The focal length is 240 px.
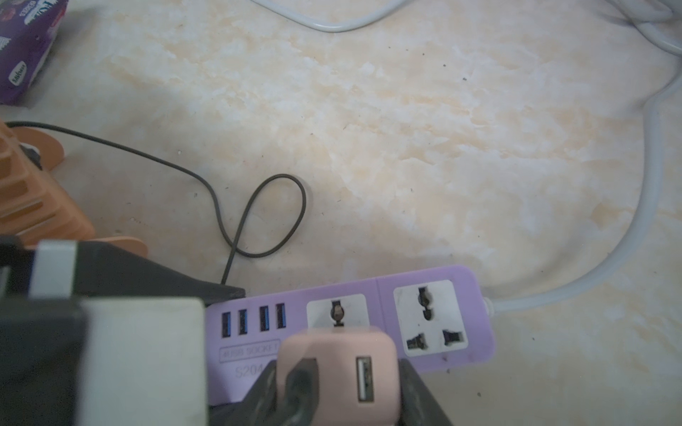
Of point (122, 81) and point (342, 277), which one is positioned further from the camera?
point (122, 81)

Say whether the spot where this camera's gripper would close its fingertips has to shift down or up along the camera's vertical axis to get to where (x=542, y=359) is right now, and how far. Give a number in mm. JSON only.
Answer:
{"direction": "down", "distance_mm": 25}

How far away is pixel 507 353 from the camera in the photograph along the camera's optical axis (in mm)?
142

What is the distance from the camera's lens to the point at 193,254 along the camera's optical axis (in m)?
0.169

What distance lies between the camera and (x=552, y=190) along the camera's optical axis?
6.76 inches

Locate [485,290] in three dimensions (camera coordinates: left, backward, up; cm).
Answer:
(-9.5, -15.4, -4.1)

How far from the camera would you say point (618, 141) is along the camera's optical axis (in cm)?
18.1

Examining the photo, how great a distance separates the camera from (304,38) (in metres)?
0.228

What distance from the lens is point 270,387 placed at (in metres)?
0.078

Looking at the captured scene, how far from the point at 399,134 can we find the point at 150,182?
0.657 feet

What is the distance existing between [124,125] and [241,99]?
0.103 meters

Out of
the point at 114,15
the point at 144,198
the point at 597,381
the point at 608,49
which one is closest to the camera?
the point at 597,381

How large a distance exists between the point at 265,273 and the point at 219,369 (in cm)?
5.7

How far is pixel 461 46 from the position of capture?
0.216 metres

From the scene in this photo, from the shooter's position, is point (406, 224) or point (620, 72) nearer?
point (406, 224)

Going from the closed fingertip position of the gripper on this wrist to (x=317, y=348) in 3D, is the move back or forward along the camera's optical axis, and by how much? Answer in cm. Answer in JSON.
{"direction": "back", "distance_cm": 2.0}

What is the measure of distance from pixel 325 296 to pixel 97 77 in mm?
292

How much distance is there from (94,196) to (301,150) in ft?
0.542

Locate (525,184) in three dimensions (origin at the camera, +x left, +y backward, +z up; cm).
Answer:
(-13.7, -17.4, 2.6)

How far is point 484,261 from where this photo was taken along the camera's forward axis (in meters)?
0.159

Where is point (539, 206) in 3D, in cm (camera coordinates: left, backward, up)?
(-14.3, -16.9, 1.1)

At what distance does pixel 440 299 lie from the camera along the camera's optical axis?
0.122 metres

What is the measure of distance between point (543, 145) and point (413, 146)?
0.098 metres

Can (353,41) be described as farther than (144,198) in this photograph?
Yes

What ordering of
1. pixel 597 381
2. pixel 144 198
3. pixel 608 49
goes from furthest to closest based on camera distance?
pixel 608 49
pixel 144 198
pixel 597 381

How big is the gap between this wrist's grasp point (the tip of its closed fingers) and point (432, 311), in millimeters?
55

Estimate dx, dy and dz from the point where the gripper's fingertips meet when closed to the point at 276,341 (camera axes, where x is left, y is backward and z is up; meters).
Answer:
(0.032, -0.027, -0.006)
